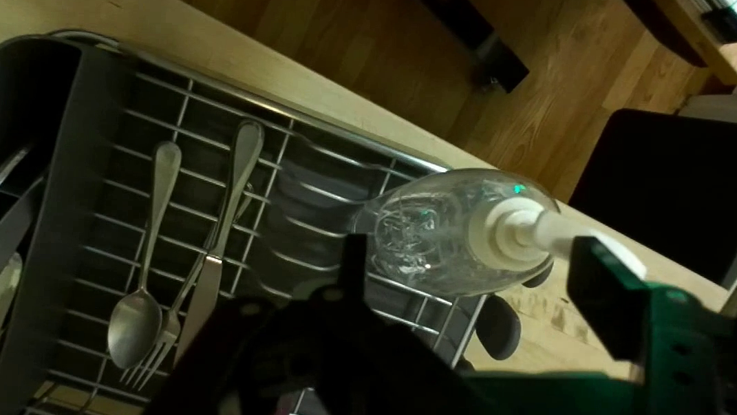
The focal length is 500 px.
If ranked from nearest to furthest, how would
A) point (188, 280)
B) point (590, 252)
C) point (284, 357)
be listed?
point (284, 357)
point (590, 252)
point (188, 280)

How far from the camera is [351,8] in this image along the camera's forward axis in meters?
1.265

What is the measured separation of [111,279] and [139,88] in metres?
0.163

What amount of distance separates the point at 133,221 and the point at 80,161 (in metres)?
0.086

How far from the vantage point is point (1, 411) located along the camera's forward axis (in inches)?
14.49

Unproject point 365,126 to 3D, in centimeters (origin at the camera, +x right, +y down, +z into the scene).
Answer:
(-0.2, -7.3, 46.0)

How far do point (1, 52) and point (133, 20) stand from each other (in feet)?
0.532

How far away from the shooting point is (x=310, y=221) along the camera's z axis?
40.0 centimetres

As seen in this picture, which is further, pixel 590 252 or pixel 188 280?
pixel 188 280

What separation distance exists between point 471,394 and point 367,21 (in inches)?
50.91

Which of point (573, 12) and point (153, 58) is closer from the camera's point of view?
point (153, 58)

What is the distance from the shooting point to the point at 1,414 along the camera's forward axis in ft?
1.214

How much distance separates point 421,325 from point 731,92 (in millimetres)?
1315

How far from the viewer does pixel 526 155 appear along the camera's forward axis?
135.5 cm

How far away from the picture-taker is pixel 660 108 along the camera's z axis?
1335mm

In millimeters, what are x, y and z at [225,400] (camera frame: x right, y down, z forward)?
(-25, 33, 87)

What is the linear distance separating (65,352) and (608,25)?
4.431 ft

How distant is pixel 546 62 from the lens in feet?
4.263

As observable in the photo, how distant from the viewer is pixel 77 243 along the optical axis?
0.400 metres

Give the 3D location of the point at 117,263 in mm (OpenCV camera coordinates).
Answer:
(-212, 47, 429)

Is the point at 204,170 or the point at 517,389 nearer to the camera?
the point at 517,389

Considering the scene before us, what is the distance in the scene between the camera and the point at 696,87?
132.5 cm

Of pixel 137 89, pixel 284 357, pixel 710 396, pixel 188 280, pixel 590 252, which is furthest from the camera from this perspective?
pixel 188 280
